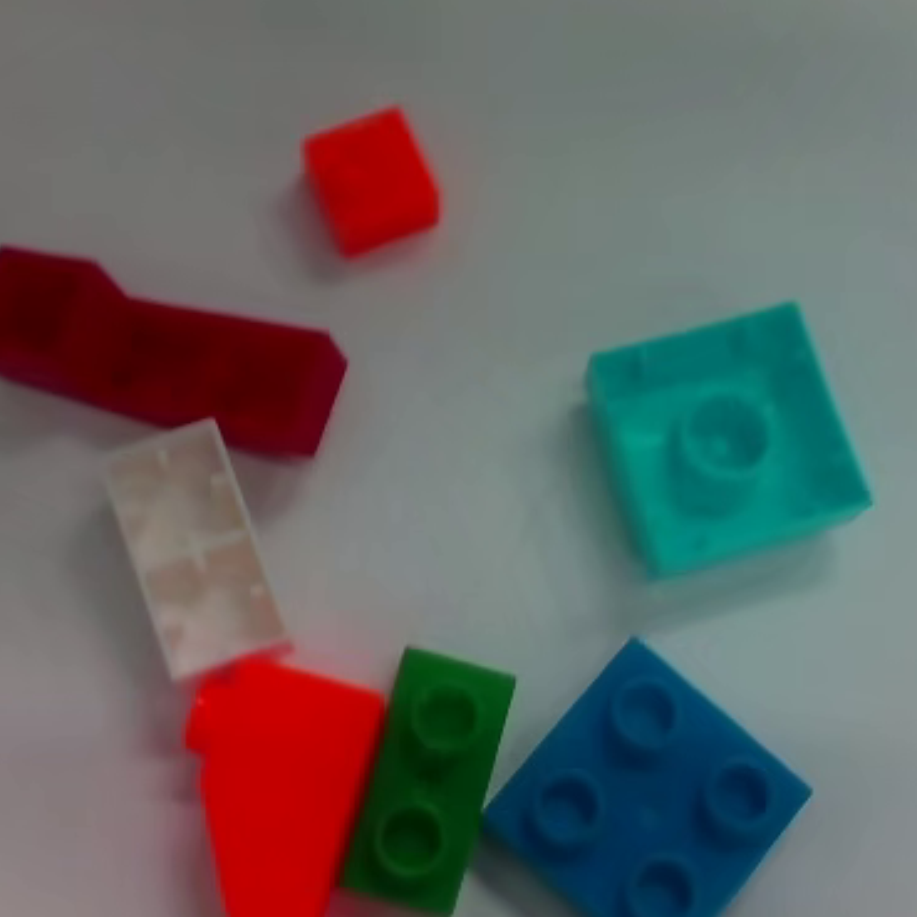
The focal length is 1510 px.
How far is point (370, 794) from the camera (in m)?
0.191
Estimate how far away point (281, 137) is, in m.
0.227
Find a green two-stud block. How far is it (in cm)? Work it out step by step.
Location: (425, 781)
Edges: (397, 902), (464, 663)
Size in the image = sqrt((464 - 397)^2 + (902 - 663)^2) = 248 px
Physical size ≈ 3.1 cm
Distance = focal length * physical size / size in the image = 1510 * 3.1 / 248 = 18.9 cm
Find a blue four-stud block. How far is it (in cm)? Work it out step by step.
Location: (648, 804)
Edges: (568, 903), (729, 717)
Size in the image = sqrt((729 - 568)^2 + (903 - 717)^2) = 246 px
Physical size ≈ 3.1 cm
Distance = focal length * physical size / size in the image = 1510 * 3.1 / 246 = 19.0 cm
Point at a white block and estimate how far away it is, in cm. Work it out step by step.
Location: (199, 548)
Edges: (154, 437), (232, 660)
Size in the image = sqrt((232 - 154)^2 + (660 - 437)^2) = 236 px
Physical size ≈ 3.2 cm
Distance = focal length * physical size / size in the image = 1510 * 3.2 / 236 = 20.5 cm
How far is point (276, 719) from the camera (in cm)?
18.9
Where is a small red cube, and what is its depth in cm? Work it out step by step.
Location: (372, 182)
Edges: (347, 121), (394, 241)
Size in the image = sqrt((394 - 347)^2 + (241 - 121)^2) = 129 px
Physical size ≈ 1.8 cm
Distance = focal length * physical size / size in the image = 1510 * 1.8 / 129 = 21.1 cm
